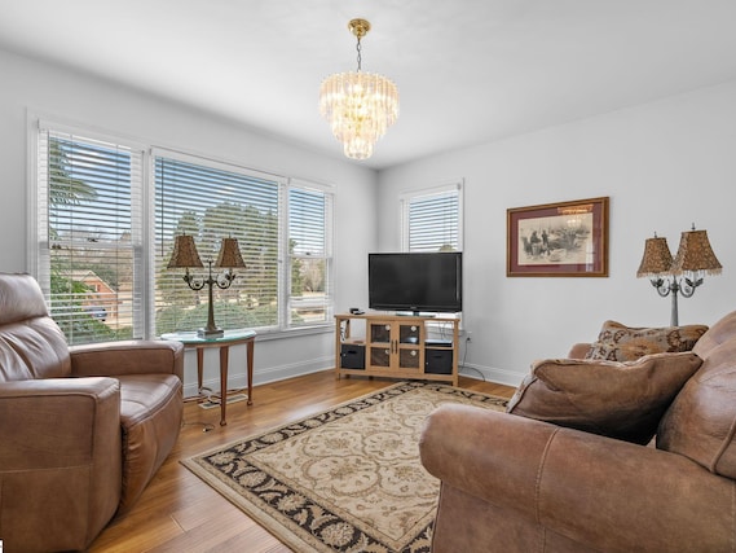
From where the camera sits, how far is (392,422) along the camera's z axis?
2926 mm

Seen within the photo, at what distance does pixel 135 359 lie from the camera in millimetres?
2416

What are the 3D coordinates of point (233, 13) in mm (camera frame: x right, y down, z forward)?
(-727, -1424, 2213)

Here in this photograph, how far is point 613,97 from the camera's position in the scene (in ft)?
10.3

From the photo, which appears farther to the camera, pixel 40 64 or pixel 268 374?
pixel 268 374

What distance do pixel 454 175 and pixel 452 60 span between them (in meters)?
1.91

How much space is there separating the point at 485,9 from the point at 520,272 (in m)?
2.46

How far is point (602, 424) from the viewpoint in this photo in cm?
106

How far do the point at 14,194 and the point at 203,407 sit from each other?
194cm

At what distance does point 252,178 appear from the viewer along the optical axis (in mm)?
3977

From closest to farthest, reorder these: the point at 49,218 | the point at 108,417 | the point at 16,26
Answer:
1. the point at 108,417
2. the point at 16,26
3. the point at 49,218

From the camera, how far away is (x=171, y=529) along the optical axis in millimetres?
1729

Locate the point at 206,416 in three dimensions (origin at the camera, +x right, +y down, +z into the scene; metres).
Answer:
(-1.22, 1.05, 3.08)

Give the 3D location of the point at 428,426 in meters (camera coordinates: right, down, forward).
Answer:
(0.18, 0.43, 1.16)

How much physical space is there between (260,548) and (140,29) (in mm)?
2764

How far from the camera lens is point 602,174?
345cm

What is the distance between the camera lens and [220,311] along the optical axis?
3737mm

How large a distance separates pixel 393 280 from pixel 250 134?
80.9 inches

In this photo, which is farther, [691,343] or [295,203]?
[295,203]

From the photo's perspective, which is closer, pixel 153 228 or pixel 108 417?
pixel 108 417

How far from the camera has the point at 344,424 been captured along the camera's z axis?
9.48 ft

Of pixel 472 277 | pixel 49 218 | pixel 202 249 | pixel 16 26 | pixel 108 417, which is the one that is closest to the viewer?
pixel 108 417

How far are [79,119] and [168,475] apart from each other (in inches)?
98.2
